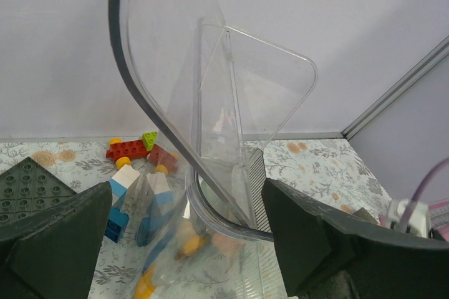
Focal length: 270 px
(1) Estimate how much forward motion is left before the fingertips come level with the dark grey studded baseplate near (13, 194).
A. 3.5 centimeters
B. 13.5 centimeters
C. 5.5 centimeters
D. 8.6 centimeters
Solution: B
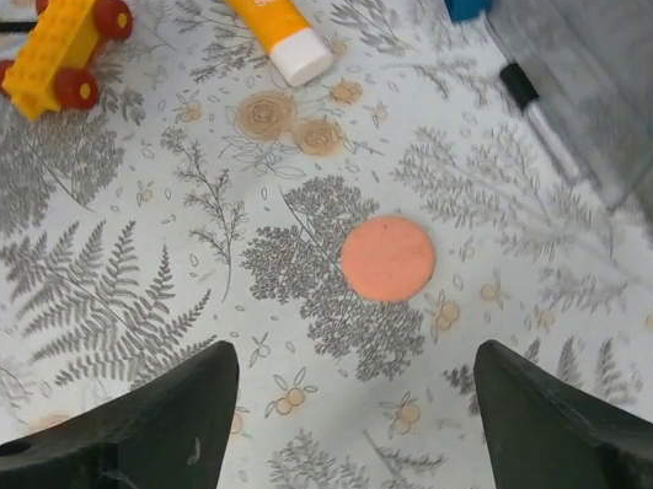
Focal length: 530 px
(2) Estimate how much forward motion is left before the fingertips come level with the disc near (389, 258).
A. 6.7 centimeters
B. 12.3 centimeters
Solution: B
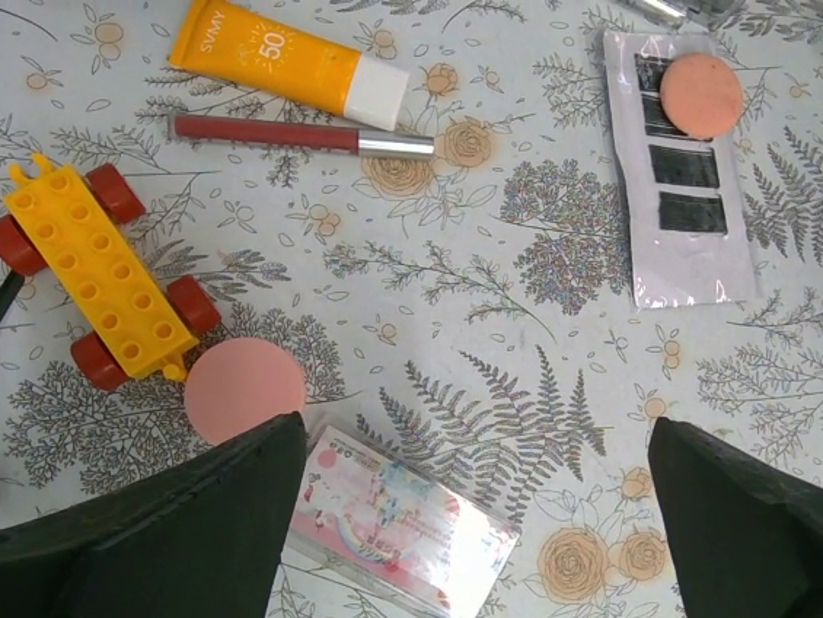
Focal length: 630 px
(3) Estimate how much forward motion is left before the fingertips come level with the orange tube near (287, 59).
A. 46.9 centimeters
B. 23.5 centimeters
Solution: B
